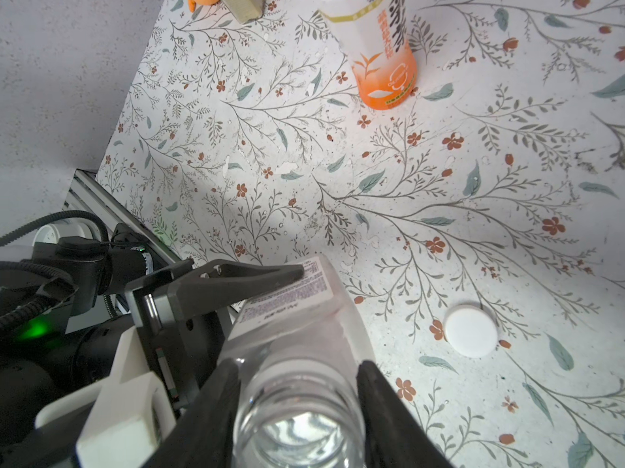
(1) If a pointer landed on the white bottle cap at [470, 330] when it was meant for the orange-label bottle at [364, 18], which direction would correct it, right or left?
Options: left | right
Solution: left
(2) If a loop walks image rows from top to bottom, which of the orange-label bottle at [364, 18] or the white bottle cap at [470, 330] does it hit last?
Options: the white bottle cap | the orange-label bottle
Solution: the white bottle cap
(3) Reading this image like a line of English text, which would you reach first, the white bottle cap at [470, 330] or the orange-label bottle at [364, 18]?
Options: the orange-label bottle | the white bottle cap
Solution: the orange-label bottle
